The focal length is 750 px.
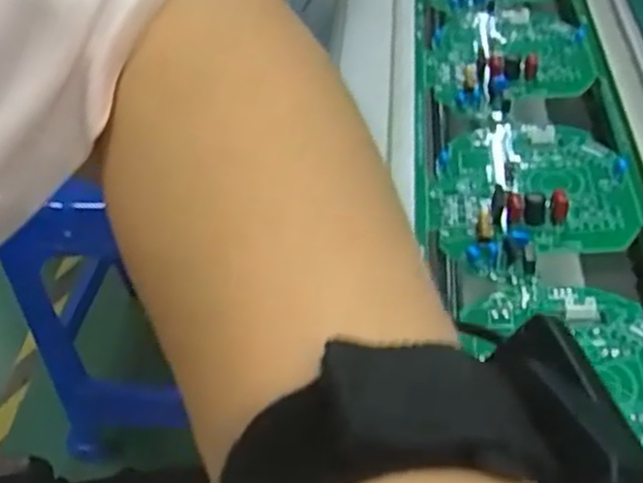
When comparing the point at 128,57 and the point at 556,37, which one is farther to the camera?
the point at 556,37

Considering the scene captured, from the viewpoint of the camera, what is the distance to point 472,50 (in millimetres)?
407

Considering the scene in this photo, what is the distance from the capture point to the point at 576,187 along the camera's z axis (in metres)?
0.323

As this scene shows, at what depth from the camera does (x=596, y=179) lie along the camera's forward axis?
1.065 feet

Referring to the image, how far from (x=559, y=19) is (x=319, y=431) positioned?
1.164 feet

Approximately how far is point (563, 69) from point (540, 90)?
0.021 m

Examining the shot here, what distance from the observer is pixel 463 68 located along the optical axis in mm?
399

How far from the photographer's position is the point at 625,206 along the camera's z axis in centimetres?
31.1

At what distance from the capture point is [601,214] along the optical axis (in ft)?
1.014

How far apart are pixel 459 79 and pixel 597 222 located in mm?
124

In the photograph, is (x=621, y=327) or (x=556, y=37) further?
(x=556, y=37)

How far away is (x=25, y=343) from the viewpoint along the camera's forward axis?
3.903ft

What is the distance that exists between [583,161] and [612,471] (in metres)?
0.221

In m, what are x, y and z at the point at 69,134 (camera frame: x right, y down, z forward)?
(-0.065, -0.027, 0.193)

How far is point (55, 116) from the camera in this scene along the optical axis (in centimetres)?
18.9

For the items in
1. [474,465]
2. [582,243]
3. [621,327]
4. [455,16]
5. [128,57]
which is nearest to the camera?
[474,465]

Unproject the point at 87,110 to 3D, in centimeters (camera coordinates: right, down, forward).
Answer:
(-5.8, -3.2, 18.5)

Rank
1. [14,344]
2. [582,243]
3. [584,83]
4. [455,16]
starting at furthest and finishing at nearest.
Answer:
[14,344], [455,16], [584,83], [582,243]

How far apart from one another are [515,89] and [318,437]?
11.47 inches

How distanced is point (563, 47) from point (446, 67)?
0.211ft

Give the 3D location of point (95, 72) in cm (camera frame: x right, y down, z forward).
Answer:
(-5.4, -4.1, 18.0)

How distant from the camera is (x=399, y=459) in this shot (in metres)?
0.124

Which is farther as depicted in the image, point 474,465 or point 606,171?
point 606,171
